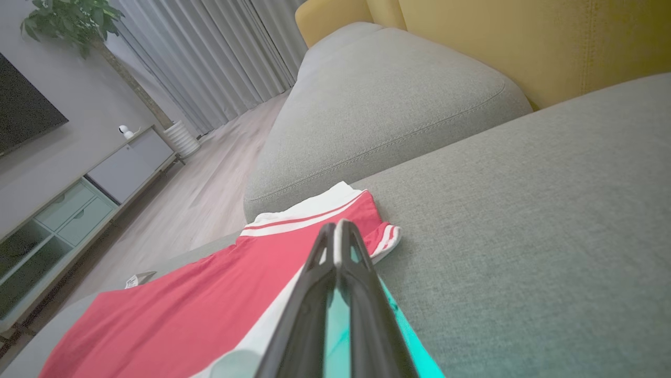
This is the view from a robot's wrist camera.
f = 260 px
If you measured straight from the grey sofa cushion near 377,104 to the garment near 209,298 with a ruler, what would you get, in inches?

My estimate is 16.4 inches.

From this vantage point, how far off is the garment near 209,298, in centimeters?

24.1 centimeters.

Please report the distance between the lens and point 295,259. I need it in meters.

Approximately 0.228 meters.

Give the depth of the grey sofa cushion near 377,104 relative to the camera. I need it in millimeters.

It's 480 millimeters away.

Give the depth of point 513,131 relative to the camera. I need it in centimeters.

About 25.3 centimeters from the camera.

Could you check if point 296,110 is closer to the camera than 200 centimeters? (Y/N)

Y

